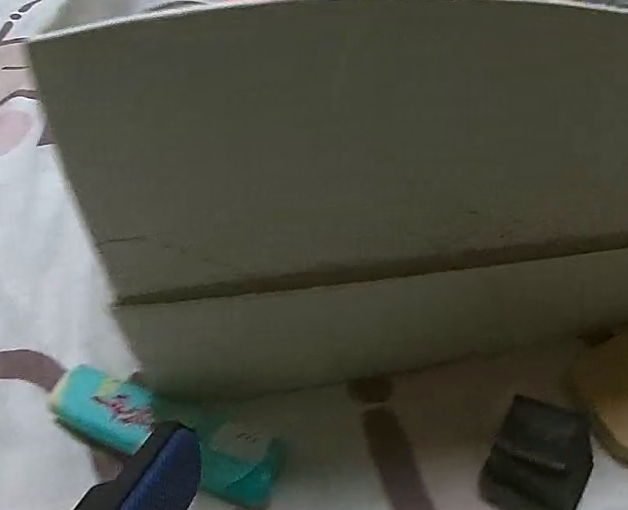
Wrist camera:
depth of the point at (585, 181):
117mm.
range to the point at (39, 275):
203mm.
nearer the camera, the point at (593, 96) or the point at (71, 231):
The point at (593, 96).
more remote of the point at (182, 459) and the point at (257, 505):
The point at (257, 505).
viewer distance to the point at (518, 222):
124mm.
